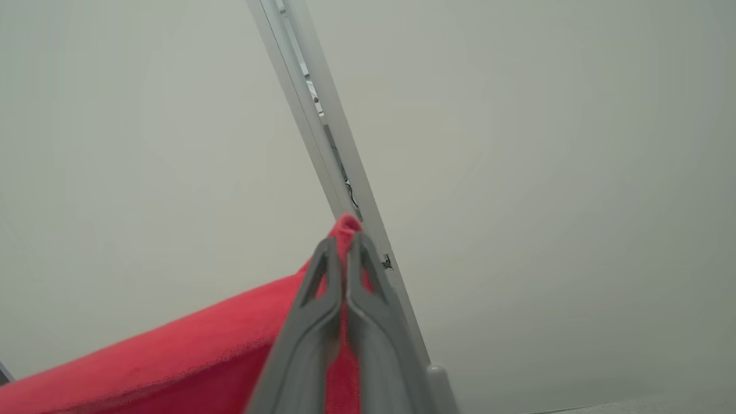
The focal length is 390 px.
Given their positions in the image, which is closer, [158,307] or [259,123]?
[259,123]

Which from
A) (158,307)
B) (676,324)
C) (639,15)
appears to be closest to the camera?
(639,15)

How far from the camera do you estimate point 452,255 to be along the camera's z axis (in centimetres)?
64.1

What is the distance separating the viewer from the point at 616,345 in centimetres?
64.3

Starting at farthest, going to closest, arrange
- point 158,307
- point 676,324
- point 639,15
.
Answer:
1. point 158,307
2. point 676,324
3. point 639,15

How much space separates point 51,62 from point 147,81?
145 mm

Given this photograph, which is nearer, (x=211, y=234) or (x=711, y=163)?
(x=711, y=163)

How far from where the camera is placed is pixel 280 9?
1.696 feet

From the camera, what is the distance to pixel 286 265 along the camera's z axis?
677 mm

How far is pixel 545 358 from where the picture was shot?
2.222ft

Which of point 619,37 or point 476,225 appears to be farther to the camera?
point 476,225

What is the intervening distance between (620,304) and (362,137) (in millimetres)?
477

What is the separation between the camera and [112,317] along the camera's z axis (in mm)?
781

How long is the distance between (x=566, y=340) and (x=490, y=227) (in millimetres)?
241

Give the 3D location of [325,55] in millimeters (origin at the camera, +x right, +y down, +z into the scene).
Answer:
(-62, -220, 557)

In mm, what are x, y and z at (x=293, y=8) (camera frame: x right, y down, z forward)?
(-101, -268, 517)

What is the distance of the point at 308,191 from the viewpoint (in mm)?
627

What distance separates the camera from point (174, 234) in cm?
68.7

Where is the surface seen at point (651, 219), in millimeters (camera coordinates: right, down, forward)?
(399, 18, 565)

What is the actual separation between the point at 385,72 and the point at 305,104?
0.415ft

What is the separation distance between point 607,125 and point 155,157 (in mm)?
686

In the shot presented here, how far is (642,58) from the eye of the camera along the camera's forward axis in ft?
1.640

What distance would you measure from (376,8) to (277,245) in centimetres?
40.3
